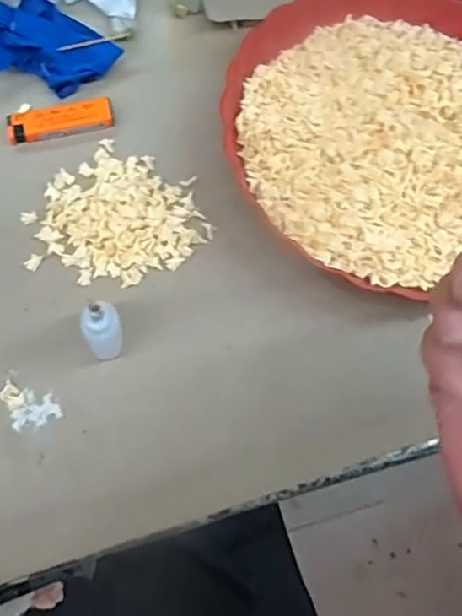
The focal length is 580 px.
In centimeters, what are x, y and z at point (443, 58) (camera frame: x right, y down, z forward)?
(16.3, -19.4, 44.7)

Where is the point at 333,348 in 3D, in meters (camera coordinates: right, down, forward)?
(0.065, 0.024, 0.403)

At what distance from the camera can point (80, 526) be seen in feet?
1.207

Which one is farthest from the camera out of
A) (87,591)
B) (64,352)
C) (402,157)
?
(402,157)

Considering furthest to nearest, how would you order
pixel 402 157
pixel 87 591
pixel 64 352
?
pixel 402 157 > pixel 64 352 > pixel 87 591

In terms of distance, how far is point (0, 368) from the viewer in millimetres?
372

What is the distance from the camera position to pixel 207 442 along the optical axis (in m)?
0.394

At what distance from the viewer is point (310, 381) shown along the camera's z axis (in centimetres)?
40.3

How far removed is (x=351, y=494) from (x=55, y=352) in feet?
2.696

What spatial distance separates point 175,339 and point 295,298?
8.5cm

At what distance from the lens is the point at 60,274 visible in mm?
391

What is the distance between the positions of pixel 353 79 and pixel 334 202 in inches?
3.92

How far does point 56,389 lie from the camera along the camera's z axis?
14.83 inches

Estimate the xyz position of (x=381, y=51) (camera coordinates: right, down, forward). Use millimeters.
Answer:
(117, -201, 444)

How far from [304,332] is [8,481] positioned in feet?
0.694

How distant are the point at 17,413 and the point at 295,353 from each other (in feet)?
0.608

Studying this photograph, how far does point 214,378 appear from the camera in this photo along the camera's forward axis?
39.7cm

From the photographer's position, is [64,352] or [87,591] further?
[64,352]

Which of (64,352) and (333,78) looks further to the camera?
(333,78)

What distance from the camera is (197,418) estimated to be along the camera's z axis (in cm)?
39.4

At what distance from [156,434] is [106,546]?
0.070m

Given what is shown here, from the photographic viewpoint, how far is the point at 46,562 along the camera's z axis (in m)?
0.359

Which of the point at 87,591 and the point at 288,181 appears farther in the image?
the point at 288,181
